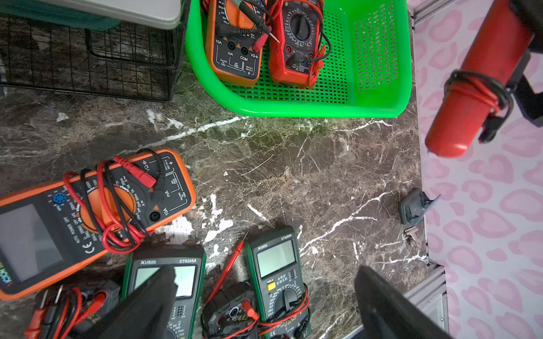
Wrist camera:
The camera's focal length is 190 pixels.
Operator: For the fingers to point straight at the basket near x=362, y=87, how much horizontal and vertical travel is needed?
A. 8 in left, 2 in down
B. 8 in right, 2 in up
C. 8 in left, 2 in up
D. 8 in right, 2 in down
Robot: B
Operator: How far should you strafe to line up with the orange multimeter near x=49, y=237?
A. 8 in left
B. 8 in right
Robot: A
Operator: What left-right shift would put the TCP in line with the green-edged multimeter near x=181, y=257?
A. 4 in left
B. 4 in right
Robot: A
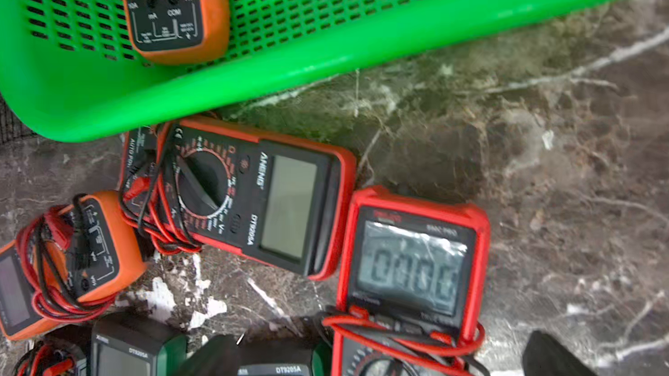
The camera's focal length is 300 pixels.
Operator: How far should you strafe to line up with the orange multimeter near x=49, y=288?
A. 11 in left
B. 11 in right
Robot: A
